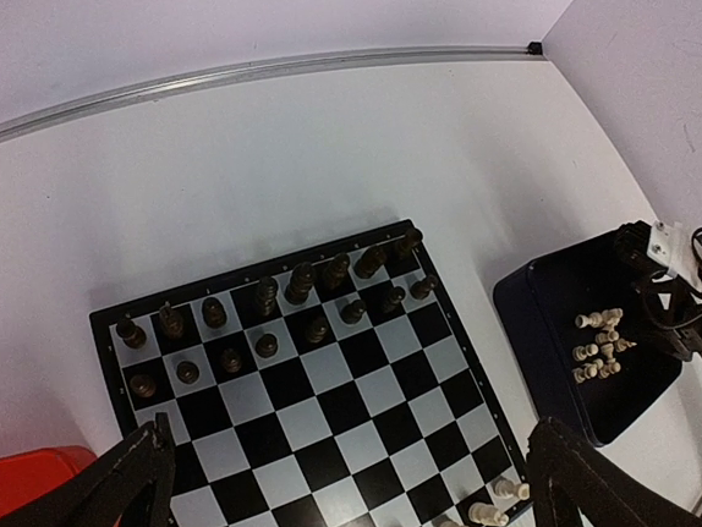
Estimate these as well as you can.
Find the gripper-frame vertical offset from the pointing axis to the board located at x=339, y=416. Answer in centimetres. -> In gripper coordinates, the vertical correction needed to align with the board located at x=339, y=416 is 15.0cm down.
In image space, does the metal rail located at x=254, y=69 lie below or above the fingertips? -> The metal rail located at x=254, y=69 appears above the fingertips in the picture.
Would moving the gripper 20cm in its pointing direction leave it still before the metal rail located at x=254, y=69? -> Yep
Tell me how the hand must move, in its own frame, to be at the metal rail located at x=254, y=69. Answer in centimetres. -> Move 11.1cm to the left, 7.4cm up and 41.9cm forward.
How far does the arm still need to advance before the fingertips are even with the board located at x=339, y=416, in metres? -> Approx. 0.139m.
